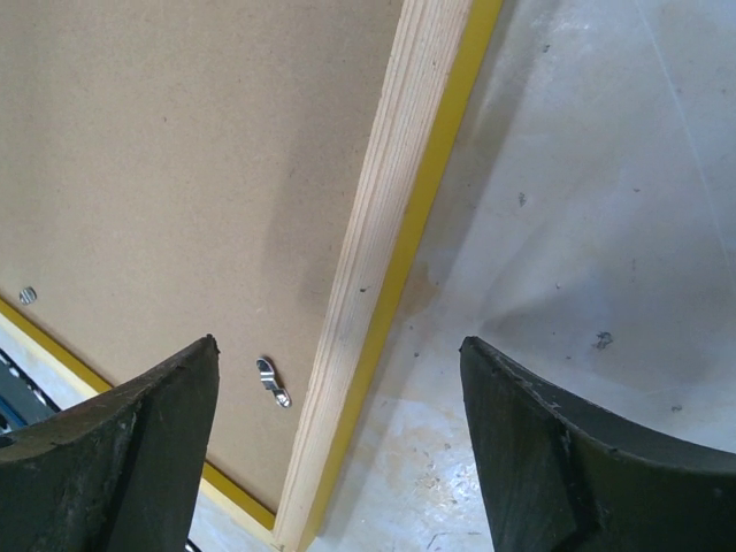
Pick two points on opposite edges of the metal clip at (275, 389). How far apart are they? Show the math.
True size: about 2.4 cm
Edges: (259, 358), (285, 408)
Size in the image = sqrt((285 - 259)^2 + (408 - 358)^2) = 56 px
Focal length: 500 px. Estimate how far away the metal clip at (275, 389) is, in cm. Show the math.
Distance from the camera = focal length * true size / size in the image = 500 * 2.4 / 56 = 21.4 cm
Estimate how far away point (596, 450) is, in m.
0.070
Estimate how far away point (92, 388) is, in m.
0.289
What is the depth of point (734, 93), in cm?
10.0
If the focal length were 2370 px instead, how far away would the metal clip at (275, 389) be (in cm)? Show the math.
Distance from the camera = focal length * true size / size in the image = 2370 * 2.4 / 56 = 101.6 cm
